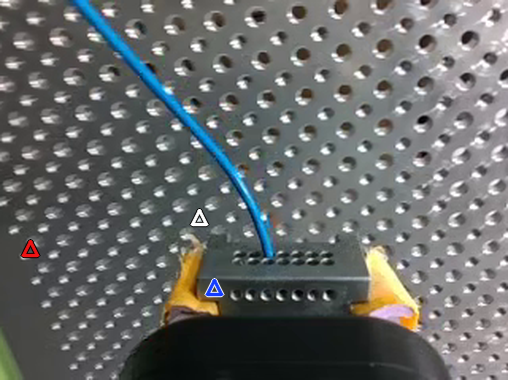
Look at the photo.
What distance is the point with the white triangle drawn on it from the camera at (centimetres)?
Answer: 29.3
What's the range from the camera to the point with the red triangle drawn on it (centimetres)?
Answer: 31.5
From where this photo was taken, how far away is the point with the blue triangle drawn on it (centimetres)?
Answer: 12.0
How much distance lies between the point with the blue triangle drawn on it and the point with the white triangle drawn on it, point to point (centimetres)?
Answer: 17.5
